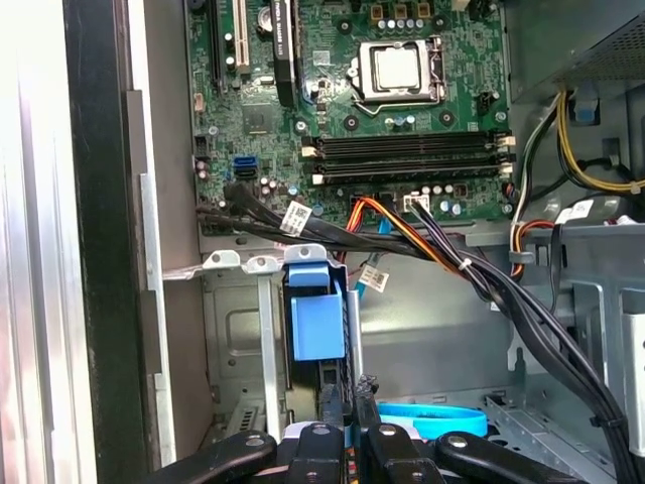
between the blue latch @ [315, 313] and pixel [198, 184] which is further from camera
pixel [198, 184]

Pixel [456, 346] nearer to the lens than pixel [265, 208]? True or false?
false

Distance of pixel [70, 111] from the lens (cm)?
14.3 cm

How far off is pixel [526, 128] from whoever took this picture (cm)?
32.3 cm

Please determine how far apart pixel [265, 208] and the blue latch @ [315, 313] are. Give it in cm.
9.6 cm

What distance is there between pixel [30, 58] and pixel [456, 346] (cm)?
41.1 cm

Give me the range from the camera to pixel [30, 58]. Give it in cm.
31.1 cm

